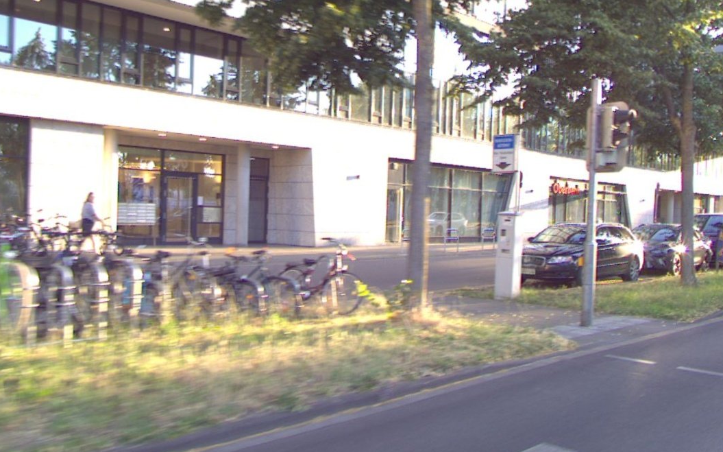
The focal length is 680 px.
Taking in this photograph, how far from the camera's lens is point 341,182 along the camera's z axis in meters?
26.6

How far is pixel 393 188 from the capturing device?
31.8 meters

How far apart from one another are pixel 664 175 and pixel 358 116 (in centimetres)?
3149

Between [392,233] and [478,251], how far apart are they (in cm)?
615

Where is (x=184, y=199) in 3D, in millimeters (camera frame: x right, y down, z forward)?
(-6422, -941, 23928)

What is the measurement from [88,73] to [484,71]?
1162 centimetres

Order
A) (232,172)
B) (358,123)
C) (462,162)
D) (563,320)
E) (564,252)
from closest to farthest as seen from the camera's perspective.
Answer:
(563,320)
(564,252)
(232,172)
(358,123)
(462,162)

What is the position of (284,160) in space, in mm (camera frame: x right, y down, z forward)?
(-3035, -2456, 26488)

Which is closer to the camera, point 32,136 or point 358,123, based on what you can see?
point 32,136

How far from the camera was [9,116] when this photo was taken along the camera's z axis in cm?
1724

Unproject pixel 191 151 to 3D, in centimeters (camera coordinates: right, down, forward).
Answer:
(-631, -264, 2463)

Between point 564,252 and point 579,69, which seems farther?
point 564,252

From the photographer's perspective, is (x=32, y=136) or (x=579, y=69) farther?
(x=32, y=136)

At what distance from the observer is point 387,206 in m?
34.7

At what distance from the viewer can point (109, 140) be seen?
1990 cm

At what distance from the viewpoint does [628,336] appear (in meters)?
9.67

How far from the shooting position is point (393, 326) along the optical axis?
8.21 meters

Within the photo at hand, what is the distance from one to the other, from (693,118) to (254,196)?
55.0ft

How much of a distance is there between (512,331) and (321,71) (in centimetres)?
450

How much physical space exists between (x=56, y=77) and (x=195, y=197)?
24.8 ft

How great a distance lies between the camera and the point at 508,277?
45.5 ft

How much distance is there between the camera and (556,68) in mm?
15954

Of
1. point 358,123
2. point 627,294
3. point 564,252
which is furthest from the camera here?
point 358,123
